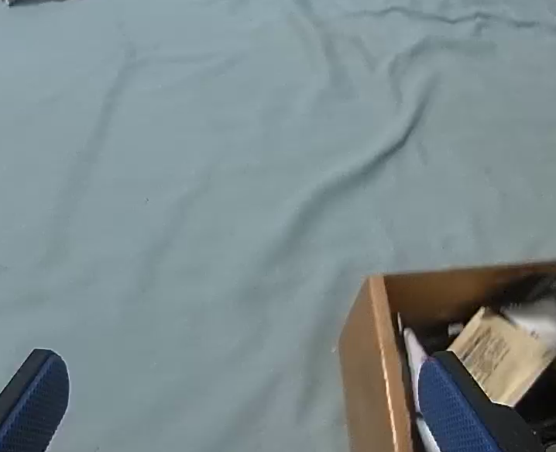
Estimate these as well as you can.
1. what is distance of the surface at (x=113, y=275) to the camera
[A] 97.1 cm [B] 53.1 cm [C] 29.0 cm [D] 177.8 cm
C
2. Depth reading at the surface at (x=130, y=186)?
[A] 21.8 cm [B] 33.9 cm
B
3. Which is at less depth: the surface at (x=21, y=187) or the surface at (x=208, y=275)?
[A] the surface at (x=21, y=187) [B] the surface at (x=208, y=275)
B
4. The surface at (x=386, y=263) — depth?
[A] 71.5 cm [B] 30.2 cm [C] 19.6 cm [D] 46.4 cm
B
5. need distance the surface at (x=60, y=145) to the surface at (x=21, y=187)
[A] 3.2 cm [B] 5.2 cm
B
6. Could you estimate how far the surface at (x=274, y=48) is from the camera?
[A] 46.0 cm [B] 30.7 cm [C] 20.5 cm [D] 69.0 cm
A
